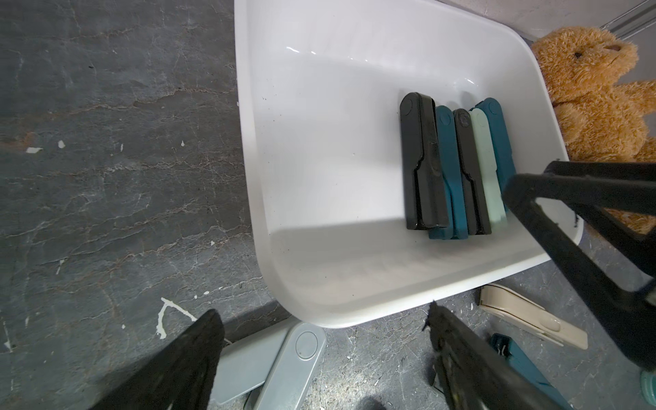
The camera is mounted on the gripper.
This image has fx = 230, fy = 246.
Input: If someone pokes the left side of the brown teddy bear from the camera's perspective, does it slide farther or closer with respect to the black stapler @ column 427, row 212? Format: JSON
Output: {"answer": "farther"}
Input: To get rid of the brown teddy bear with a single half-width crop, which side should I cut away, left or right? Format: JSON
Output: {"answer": "right"}
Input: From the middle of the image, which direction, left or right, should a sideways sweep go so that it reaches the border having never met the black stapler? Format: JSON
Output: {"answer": "left"}
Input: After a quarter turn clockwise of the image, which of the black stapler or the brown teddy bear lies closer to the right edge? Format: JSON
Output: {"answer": "the brown teddy bear"}
